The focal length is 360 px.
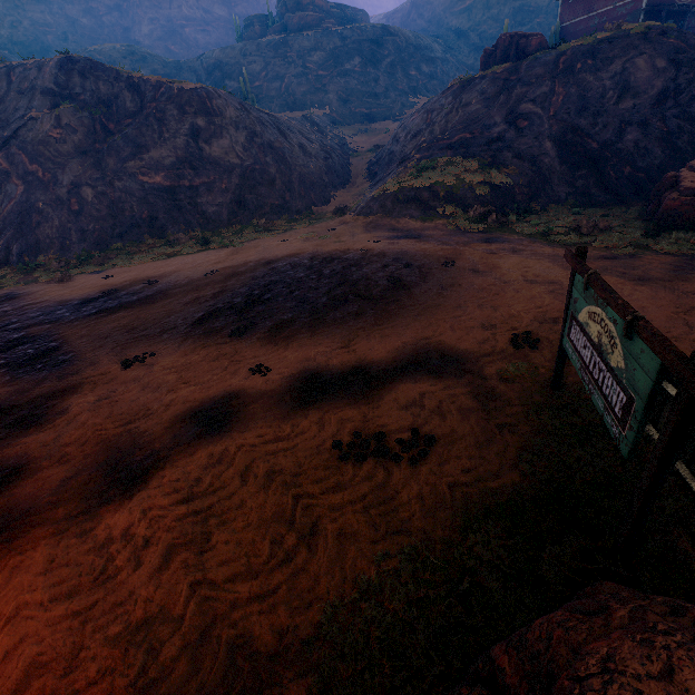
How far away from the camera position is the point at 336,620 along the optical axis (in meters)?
3.42

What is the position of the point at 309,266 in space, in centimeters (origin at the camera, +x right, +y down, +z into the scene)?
(-157, -333, 1473)

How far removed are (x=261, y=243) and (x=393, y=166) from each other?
43.8ft

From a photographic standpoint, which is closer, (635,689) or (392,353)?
(635,689)

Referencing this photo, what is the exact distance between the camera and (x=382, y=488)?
4624mm

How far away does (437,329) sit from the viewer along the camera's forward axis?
27.8 feet

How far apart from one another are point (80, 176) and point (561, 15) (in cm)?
4520

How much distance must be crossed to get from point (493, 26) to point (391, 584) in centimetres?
8051

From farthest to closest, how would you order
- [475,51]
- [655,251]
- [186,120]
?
[475,51], [186,120], [655,251]

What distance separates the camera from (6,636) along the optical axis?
3656 millimetres

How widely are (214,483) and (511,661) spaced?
12.6 feet

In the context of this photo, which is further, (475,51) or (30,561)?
(475,51)

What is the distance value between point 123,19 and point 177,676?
99.1 meters

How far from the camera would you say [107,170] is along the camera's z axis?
23.9 metres

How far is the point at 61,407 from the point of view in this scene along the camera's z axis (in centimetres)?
744

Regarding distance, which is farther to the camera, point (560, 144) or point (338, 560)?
point (560, 144)

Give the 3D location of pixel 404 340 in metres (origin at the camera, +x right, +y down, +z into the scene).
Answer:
(1.32, -0.16, 8.14)

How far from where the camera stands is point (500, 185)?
19.1 m

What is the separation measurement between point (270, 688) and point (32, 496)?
470cm

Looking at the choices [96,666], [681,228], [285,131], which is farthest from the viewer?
[285,131]

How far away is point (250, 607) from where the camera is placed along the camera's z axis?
11.8 ft

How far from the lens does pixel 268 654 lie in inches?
128

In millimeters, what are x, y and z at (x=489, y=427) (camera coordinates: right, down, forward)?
(2155, 1206, 5375)
